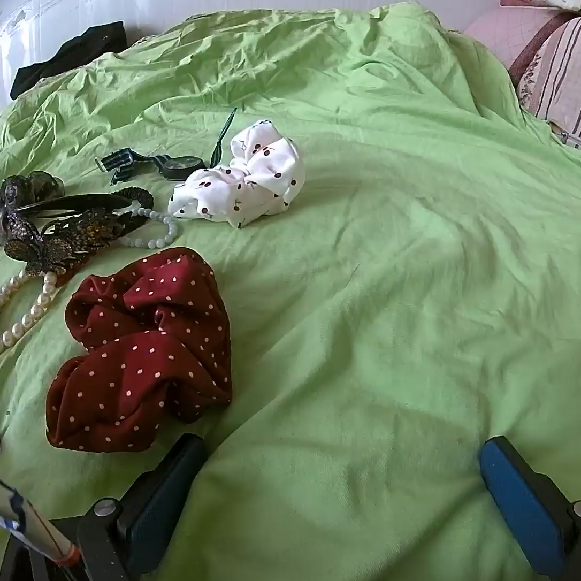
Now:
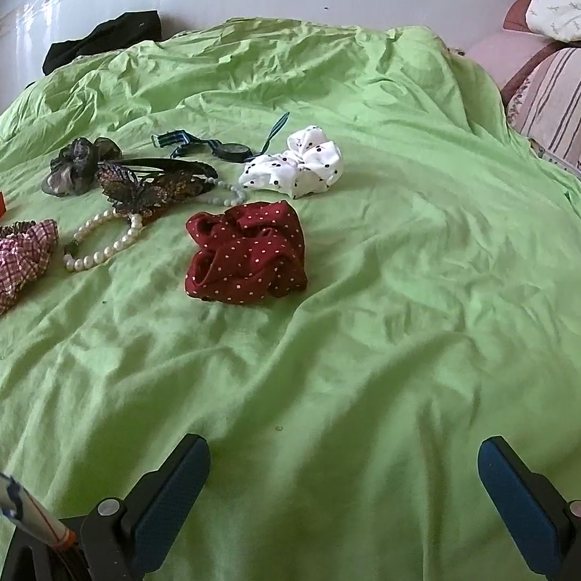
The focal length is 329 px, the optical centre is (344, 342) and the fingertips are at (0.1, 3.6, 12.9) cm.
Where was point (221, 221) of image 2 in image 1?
[105, 295]
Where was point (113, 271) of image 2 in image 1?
[19, 363]
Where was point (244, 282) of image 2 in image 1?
[115, 432]
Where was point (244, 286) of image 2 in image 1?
[116, 438]
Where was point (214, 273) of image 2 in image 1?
[69, 415]
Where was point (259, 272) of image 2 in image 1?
[133, 413]
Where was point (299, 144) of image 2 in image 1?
[243, 148]
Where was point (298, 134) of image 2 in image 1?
[242, 134]
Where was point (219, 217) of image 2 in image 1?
[106, 287]
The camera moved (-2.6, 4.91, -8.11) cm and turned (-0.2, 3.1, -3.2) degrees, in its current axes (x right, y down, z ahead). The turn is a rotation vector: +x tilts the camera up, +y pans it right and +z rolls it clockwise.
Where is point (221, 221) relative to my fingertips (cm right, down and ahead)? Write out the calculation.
In image 1: (105, 295)
Lens distortion: too large to triangulate
Depth by eye: about 18.4 cm
Right of the camera: about -7.7 cm
Down from the camera: about -7.5 cm
Offset = (right, down, depth) - fingertips = (-7.7, -7.5, 18.4) - (0.1, 3.6, 12.9) = (-7.8, -11.1, 5.5) cm
Would the fingertips close on that exact spot? no
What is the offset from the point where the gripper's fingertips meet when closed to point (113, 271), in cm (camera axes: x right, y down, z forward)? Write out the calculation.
In image 1: (19, 363)
Lens distortion: too large to triangulate
Depth by eye: about 17.9 cm
Right of the camera: about -15.7 cm
Down from the camera: about -4.8 cm
Offset = (right, down, depth) - fingertips = (-15.7, -4.8, 17.9) - (0.1, 3.6, 12.9) = (-15.8, -8.4, 5.0) cm
Would the fingertips close on that exact spot? no
